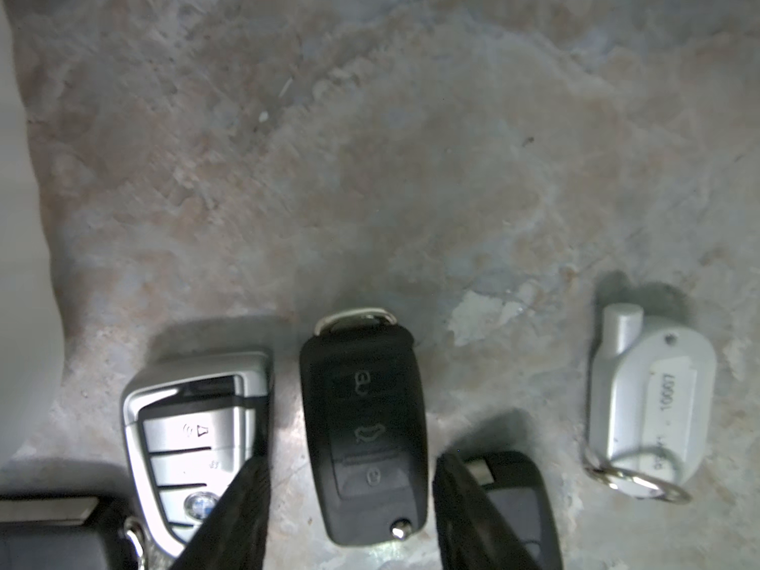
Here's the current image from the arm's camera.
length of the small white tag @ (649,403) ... 5 centimeters
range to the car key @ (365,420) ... 9 centimeters
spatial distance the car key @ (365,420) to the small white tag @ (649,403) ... 8 centimeters
